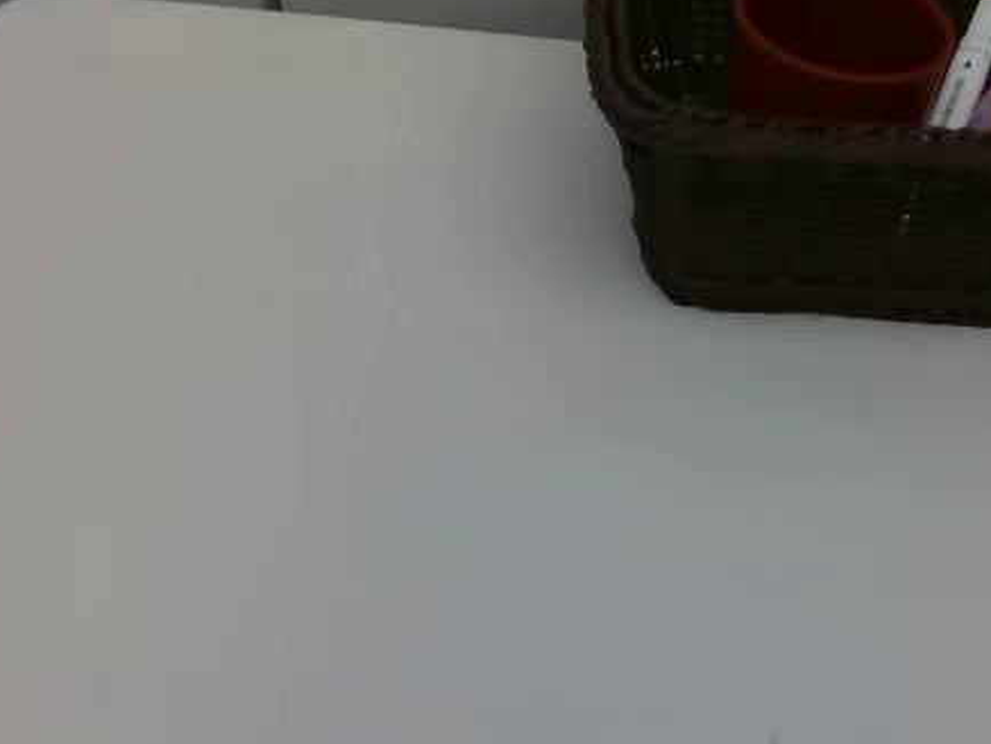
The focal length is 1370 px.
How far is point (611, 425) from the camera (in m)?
0.515
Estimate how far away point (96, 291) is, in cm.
52.9
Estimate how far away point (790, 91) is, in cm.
51.7
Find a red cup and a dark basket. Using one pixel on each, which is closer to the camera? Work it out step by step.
Red cup: at (842, 41), depth ≈ 57.6 cm
Dark basket: at (894, 223), depth ≈ 50.5 cm
Compare the depths: 50.5 < 57.6
Answer: dark basket
